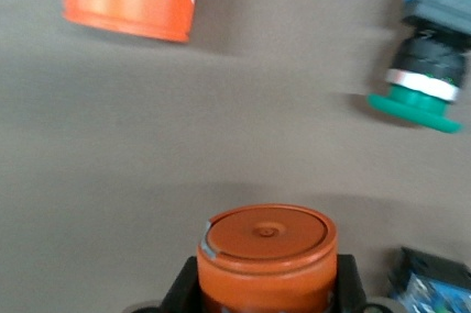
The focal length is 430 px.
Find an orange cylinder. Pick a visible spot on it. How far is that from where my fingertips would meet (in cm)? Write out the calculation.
Where the fingertips would meet: at (271, 278), depth ~ 16.4 cm
Orange cylinder: at (266, 256), depth ~ 12.4 cm
Ahead = object depth - fingertip depth = 12.4 - 16.4 = -4.0 cm
Right of the fingertips ~ 0.1 cm
Down from the fingertips ~ -2.2 cm
Distance = sqrt(ahead**2 + right**2 + down**2) = sqrt((-4.0)**2 + 0.1**2 + (-2.2)**2) = 4.6 cm
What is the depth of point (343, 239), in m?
0.201
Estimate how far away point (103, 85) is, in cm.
19.2
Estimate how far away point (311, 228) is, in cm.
14.2
